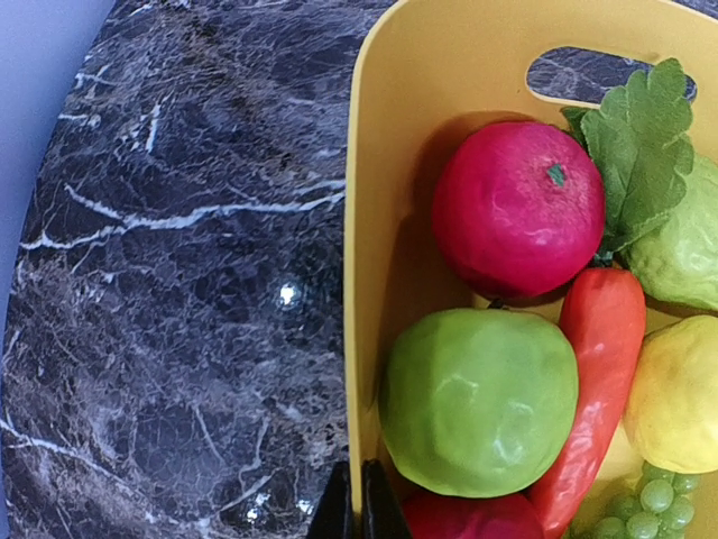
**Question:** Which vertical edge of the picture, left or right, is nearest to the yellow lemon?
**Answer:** Right

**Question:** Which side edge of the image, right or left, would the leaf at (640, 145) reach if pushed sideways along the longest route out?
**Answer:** Left

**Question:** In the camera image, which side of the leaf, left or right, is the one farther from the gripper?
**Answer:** Right

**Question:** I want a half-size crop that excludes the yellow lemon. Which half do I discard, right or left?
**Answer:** Right

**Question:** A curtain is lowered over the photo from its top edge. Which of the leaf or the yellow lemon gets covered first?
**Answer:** The leaf

